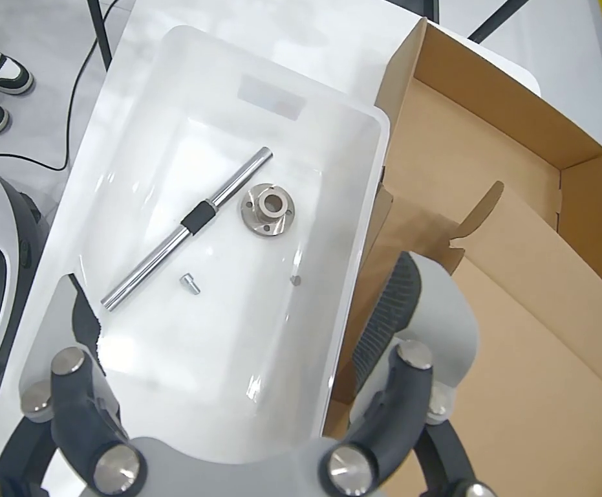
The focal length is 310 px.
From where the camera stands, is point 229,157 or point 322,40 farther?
point 322,40

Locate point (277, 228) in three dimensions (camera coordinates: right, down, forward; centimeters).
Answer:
(-2.6, -1.8, 32.2)

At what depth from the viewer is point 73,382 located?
67mm

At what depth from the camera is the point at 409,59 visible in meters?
0.359

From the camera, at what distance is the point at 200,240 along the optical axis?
29.8cm

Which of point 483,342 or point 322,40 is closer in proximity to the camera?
point 483,342

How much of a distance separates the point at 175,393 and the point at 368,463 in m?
0.255

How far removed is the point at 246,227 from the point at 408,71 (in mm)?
243

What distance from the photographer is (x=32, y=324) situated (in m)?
0.228

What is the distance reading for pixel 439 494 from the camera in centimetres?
7.3

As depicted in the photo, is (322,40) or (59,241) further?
(322,40)

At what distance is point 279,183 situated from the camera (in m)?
0.336

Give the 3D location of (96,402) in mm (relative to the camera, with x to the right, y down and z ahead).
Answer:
(-48, 37, 67)

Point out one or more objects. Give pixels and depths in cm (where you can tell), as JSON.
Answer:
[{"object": "small pin", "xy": [189, 282], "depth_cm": 28.6}, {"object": "round grey metal flange", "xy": [268, 210], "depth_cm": 30.5}, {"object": "steel shaft", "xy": [182, 231], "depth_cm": 28.6}, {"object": "clear plastic bin", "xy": [244, 354]}]

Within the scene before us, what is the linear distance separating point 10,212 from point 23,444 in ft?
2.131

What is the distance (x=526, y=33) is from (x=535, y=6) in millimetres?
297

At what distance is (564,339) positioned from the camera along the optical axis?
30.5 cm

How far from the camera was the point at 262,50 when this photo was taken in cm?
36.3
